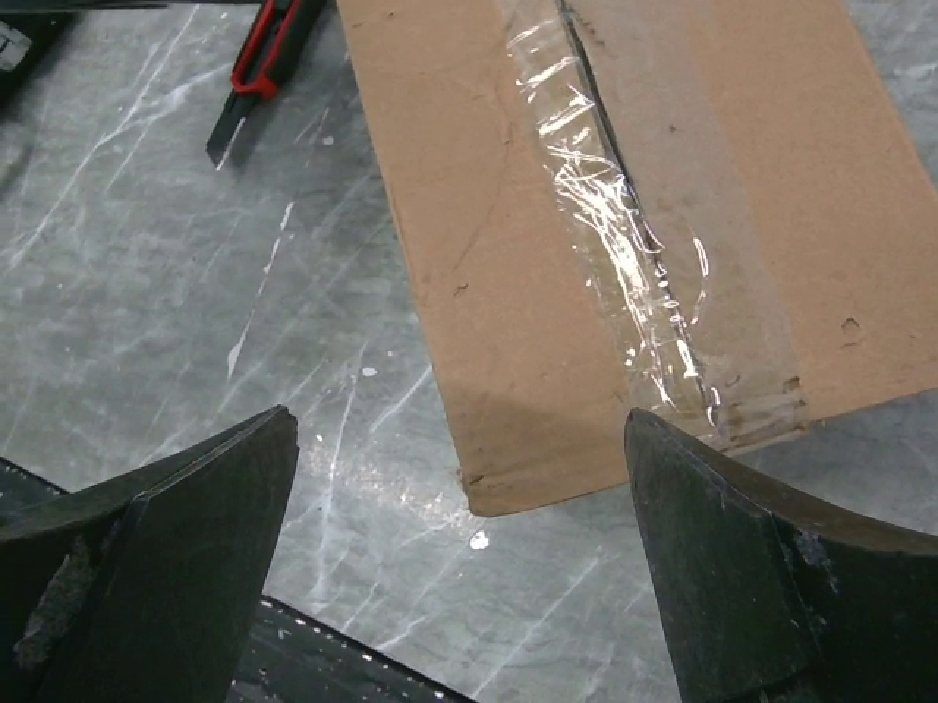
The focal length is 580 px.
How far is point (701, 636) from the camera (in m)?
0.099
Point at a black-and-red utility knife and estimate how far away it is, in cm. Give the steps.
Position in the image: (282, 28)
Endpoints: (235, 66), (279, 87)
Span in pixels = sqrt((279 - 235)^2 + (87 - 66)^2) = 49 px
Physical span ≈ 2.8 cm
Depth = focal length * physical span / span in pixels = 580 * 2.8 / 49 = 33.1 cm
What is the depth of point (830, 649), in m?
0.063
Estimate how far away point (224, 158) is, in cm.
36.0
